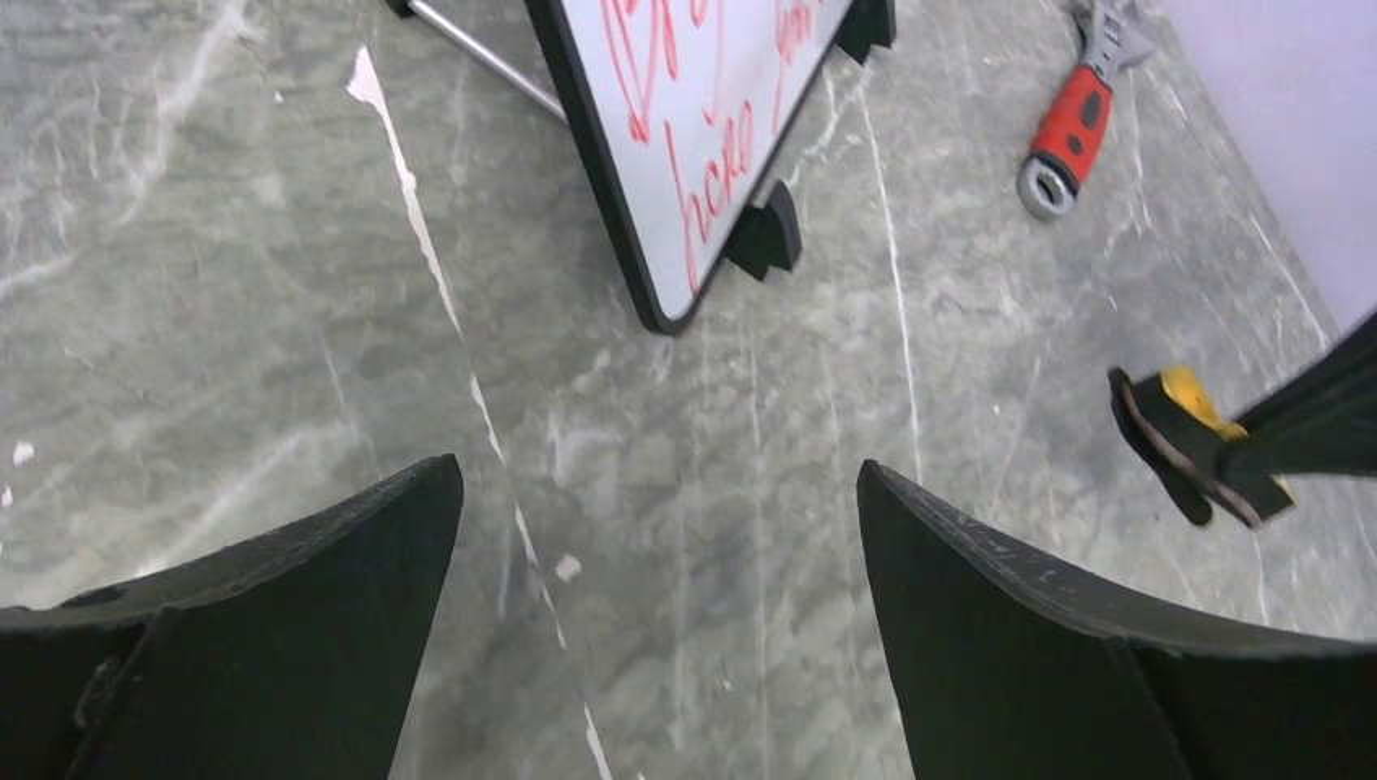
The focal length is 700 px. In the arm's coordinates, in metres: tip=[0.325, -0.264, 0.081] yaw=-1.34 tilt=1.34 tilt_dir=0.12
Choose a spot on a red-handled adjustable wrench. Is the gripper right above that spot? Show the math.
Red-handled adjustable wrench: pixel (1059, 158)
Spot straight below the gripper: (564, 537)
Gap right in the image ~ 0.242 m
Gap up in the image ~ 0.224 m
Image right, in the arm's axes = (cos(yaw), sin(yaw)) = (cos(-1.34), sin(-1.34)) = (0.229, -0.973)
Image up, in the arm's axes = (-sin(yaw), cos(yaw)) = (0.973, 0.229)
Move = gap right * image right + gap up * image up = 0.242 * (0.229, -0.973) + 0.224 * (0.973, 0.229) = (0.273, -0.184) m
Target = tip + move = (0.325, -0.264) + (0.273, -0.184) = (0.598, -0.448) m
Length of the move = sqrt(0.273**2 + (-0.184)**2) = 0.329 m
Lined up (within 0.02 m)? 0.329 >= 0.02, so no
